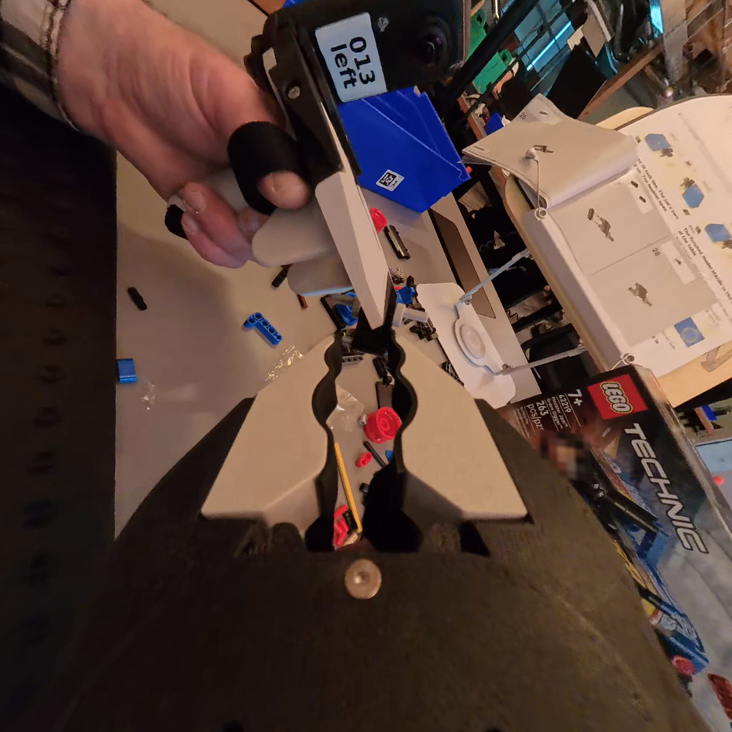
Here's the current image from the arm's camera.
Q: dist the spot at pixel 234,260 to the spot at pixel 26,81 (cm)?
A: distance from the spot at pixel 234,260 to the spot at pixel 26,81 is roughly 13.1 centimetres
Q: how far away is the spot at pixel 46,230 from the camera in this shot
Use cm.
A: The camera sees the spot at pixel 46,230 at a depth of 17.7 centimetres.
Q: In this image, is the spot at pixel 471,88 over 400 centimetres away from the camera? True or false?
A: false
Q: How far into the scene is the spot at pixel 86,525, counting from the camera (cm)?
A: The camera sees the spot at pixel 86,525 at a depth of 14.2 centimetres.
